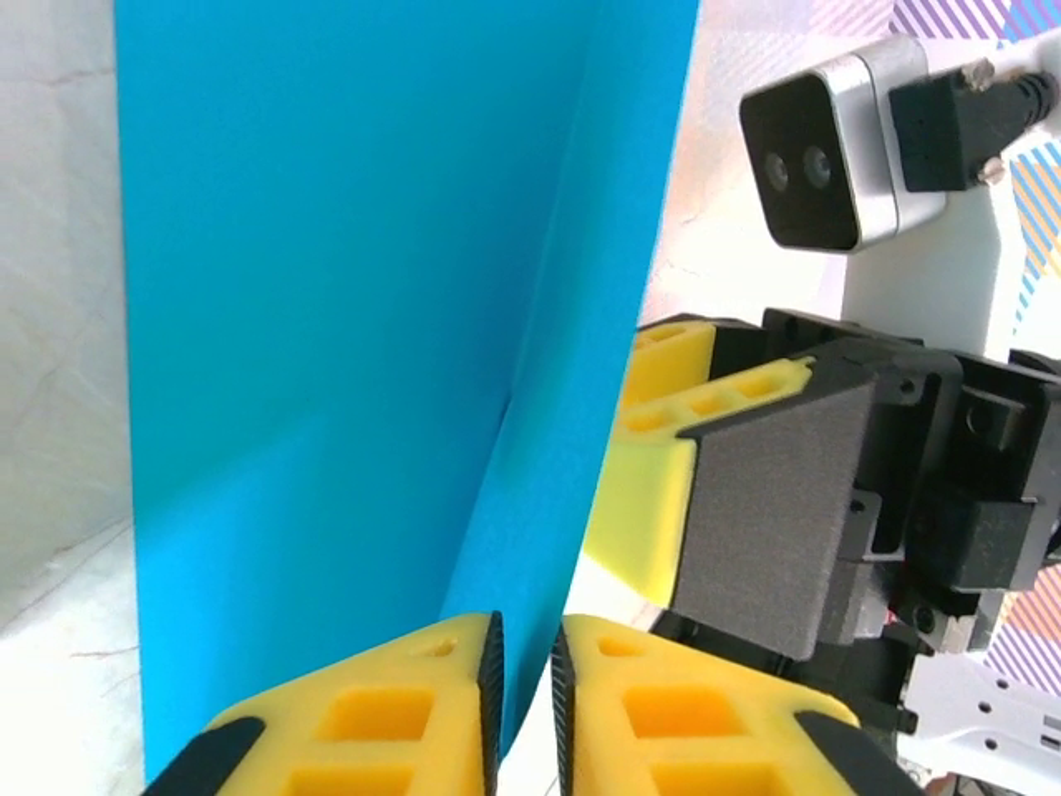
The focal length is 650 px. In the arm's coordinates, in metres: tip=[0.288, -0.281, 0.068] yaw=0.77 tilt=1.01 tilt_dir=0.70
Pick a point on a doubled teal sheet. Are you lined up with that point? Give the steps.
Doubled teal sheet: pixel (392, 203)
Where the gripper would land if it went straight down: (291, 527)
Gap right in the image ≈ 0.031 m
Gap up in the image ≈ 0.052 m
Image right, in the arm's axes = (cos(yaw), sin(yaw)) = (cos(0.77), sin(0.77)) = (0.718, 0.696)
Image up, in the arm's axes = (-sin(yaw), cos(yaw)) = (-0.696, 0.718)
Move = gap right × image right + gap up × image up = 0.031 × (0.718, 0.696) + 0.052 × (-0.696, 0.718) = (-0.014, 0.059) m
Target = tip + move = (0.288, -0.281) + (-0.014, 0.059) = (0.274, -0.222) m
Length of the move = √((-0.014)² + 0.059²) = 0.061 m
Lined up (within 0.02 m)? 0.061 ≥ 0.02, so no
